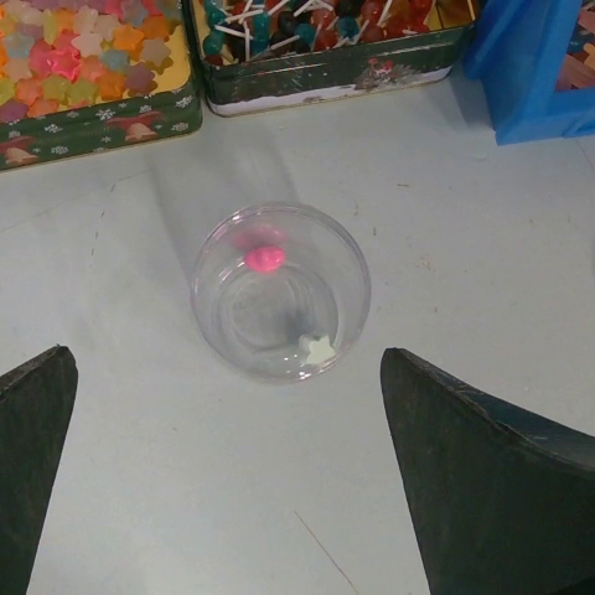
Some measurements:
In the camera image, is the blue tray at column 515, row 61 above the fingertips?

Yes.

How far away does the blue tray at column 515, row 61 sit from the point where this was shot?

Close to 12.1 in.

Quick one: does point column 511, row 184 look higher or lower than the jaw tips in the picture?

In the picture, point column 511, row 184 appears higher than the jaw tips.

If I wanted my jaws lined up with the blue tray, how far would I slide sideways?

6.6 in to the right to line up with the blue tray.

